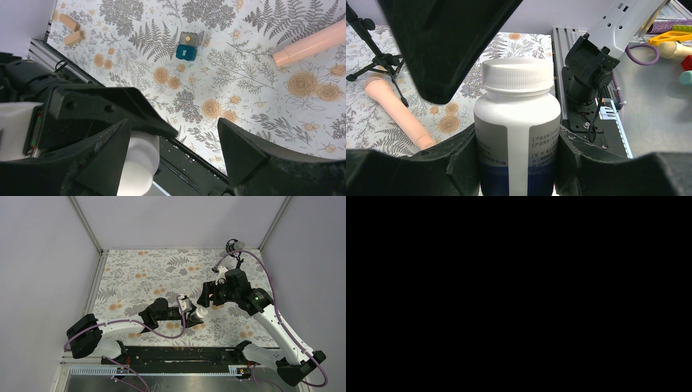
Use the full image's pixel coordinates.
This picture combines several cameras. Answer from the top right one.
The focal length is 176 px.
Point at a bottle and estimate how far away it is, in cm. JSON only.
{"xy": [517, 122], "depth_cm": 8.0}
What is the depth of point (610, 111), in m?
0.41
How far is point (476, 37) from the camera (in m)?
0.07
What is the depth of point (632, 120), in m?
0.39
